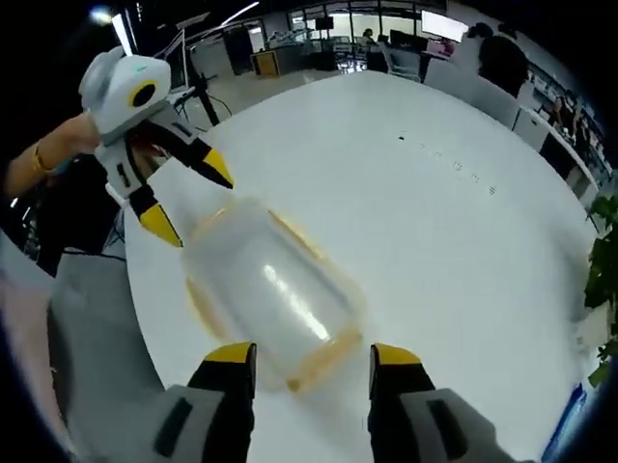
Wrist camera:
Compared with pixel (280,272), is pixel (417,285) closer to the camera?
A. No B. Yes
B.

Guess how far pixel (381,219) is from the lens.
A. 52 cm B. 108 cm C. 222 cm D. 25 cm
D.

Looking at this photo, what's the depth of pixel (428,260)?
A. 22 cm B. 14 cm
A.

